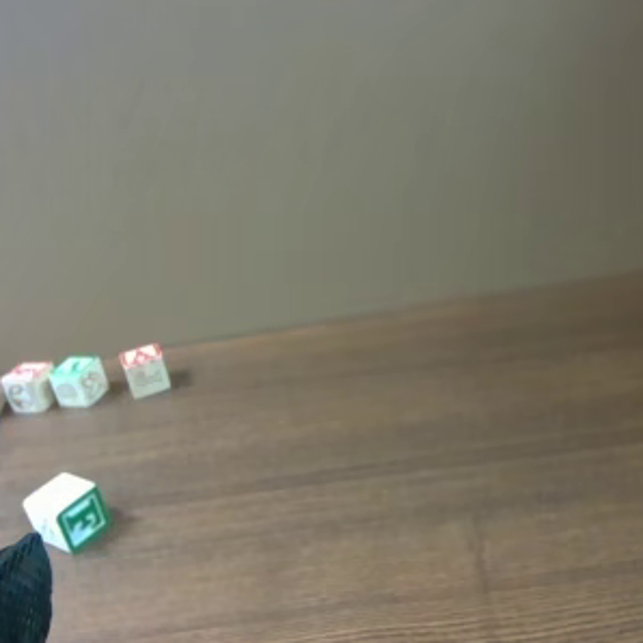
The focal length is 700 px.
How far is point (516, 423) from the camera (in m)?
0.46
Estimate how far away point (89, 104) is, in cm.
55.2
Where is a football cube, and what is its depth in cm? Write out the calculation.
Position in the image: (65, 508)
Edge pixels: (48, 482), (89, 543)
Apparent size = √((89 − 48)² + (543 − 482)²) = 73 px
Real size ≈ 4.3 cm
Distance from the camera = focal length × real size ÷ apparent size = 700 × 4.3 ÷ 73 = 41.2 cm
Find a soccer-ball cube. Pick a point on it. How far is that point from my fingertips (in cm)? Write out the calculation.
Where the fingertips would meet: at (386, 580), depth ≈ 9.5 cm
Soccer-ball cube: at (80, 376), depth ≈ 54.8 cm
Forward = object depth − fingertip depth = 54.8 − 9.5 = 45.3 cm
Right of the fingertips ≈ -24.1 cm
Down from the fingertips ≈ 0.7 cm
Distance = √(forward² + right² + down²) = √(45.3² + (-24.1)² + 0.7²) = 51.3 cm
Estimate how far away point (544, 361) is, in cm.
52.5
